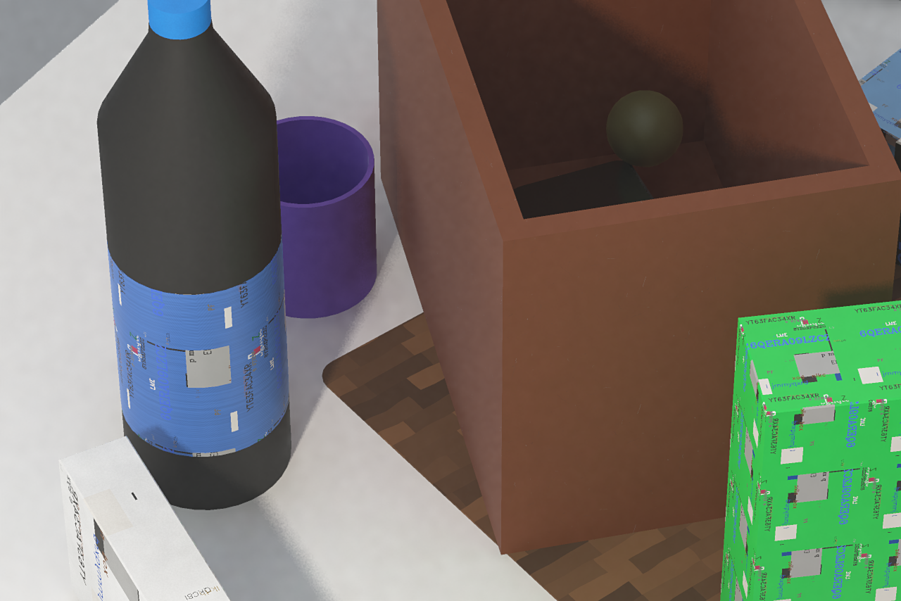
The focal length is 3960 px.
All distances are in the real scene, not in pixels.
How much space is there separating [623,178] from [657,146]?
2.6 cm

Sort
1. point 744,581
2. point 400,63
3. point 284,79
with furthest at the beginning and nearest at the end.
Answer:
1. point 284,79
2. point 400,63
3. point 744,581

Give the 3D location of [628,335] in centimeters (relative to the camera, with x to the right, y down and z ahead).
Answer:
(8.8, 1.7, 195.7)

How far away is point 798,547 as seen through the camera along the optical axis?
6.197 feet

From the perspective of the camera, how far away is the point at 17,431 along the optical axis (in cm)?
211.4

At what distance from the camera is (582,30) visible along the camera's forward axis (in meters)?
2.199

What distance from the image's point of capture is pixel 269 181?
1.948 metres

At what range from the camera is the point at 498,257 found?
1.913 metres

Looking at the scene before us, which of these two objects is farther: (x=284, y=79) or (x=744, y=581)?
(x=284, y=79)

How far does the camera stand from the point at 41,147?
2.280 meters

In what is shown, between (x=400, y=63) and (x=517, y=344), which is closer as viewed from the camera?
(x=517, y=344)

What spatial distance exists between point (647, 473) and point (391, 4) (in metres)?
0.294

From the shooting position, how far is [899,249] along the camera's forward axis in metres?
2.194

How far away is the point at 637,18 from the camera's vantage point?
220.2 cm

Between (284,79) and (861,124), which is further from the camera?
(284,79)

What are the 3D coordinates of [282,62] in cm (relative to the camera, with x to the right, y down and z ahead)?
(-9.9, -14.0, 233.4)

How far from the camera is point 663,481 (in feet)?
6.675

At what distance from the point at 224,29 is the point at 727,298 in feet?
1.677

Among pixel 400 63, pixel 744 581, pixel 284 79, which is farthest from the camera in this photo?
pixel 284 79

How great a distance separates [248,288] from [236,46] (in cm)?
39.8

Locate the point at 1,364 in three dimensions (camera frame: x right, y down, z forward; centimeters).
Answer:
(-24.4, 3.5, 215.1)

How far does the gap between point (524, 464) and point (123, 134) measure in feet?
0.881

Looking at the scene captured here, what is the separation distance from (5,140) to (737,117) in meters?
0.426
